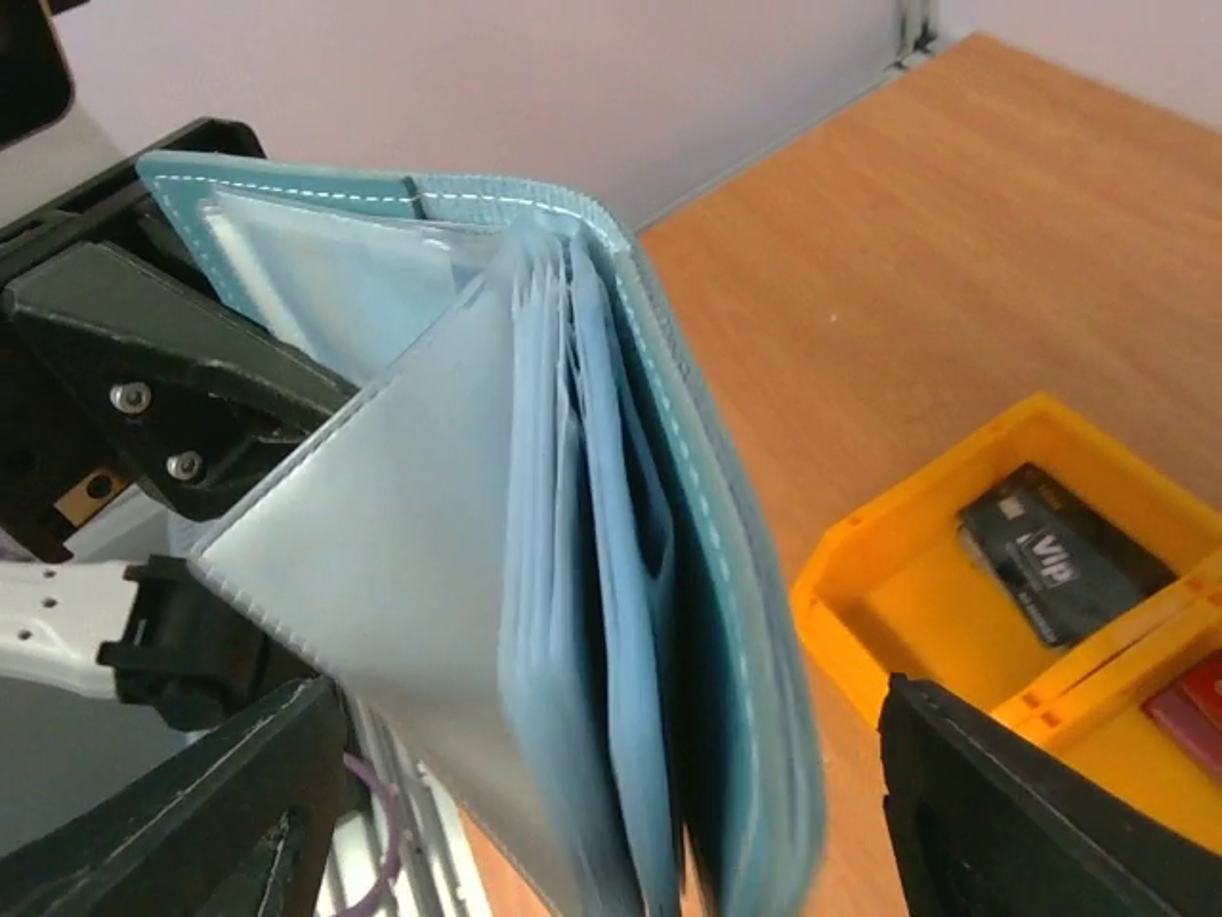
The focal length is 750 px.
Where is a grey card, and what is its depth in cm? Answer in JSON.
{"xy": [1064, 551], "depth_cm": 38.5}
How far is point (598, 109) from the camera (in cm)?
66.1
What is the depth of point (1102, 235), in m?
0.526
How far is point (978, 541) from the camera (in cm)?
40.3
